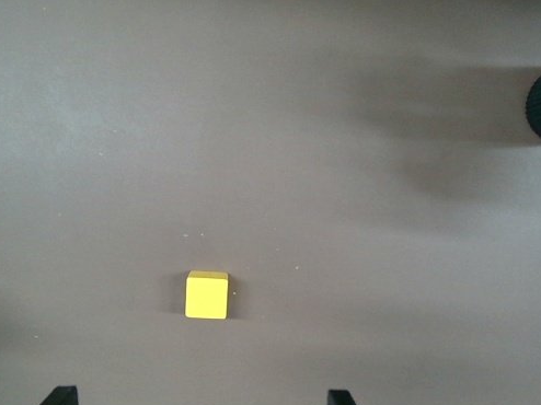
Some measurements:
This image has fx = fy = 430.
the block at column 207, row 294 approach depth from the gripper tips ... 35 centimeters
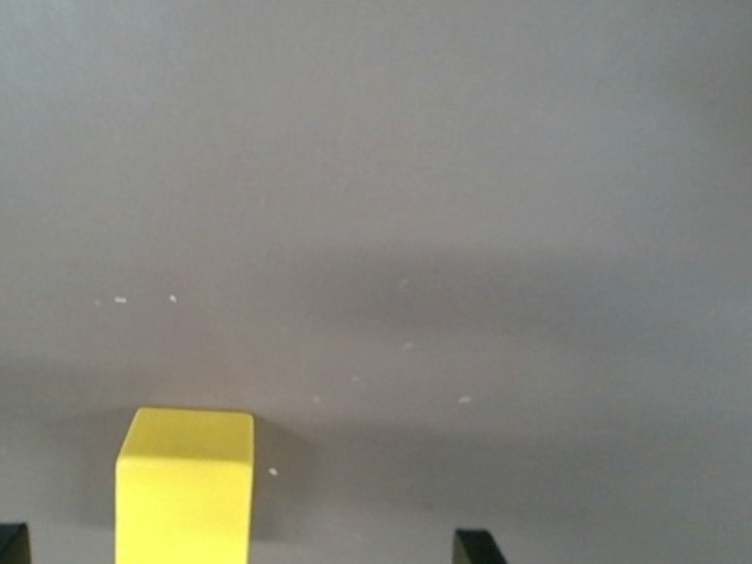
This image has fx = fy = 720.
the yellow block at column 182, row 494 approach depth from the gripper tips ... 9 centimeters
